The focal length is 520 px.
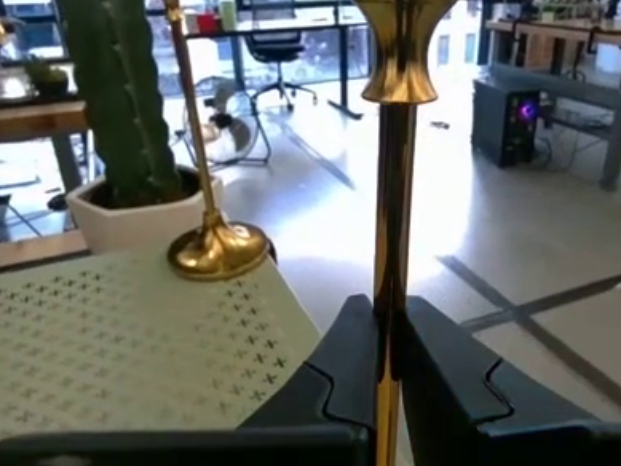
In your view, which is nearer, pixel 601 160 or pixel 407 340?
pixel 407 340

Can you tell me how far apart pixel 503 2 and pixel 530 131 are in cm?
130.1

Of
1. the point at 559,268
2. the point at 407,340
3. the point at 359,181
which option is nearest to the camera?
the point at 407,340

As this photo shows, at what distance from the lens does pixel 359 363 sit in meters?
0.074

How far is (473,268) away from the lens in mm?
2202

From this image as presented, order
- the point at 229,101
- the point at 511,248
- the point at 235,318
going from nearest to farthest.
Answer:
the point at 235,318
the point at 511,248
the point at 229,101

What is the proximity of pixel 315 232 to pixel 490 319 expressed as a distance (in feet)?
3.369

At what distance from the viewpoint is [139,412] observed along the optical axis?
9.08 inches

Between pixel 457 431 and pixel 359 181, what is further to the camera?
pixel 359 181

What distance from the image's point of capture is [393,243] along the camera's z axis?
0.300ft

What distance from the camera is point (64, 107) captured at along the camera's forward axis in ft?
5.006

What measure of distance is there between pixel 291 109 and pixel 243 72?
1.754 ft

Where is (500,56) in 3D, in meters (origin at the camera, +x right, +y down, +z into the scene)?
(1.470, -1.364, 3.907)

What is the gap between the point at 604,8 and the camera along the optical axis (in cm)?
330.4

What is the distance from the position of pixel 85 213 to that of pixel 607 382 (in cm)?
162.6

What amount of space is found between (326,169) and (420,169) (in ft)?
1.994

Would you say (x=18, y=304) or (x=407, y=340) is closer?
(x=407, y=340)

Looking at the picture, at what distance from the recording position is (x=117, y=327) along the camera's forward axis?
11.42 inches

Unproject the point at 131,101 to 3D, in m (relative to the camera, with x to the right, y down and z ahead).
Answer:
(-0.149, -0.111, 0.446)

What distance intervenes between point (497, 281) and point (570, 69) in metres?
2.325

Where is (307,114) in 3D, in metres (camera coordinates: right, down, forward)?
(-0.020, -1.078, 4.727)

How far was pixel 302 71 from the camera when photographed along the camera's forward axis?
4.919m

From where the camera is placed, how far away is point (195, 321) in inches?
11.39
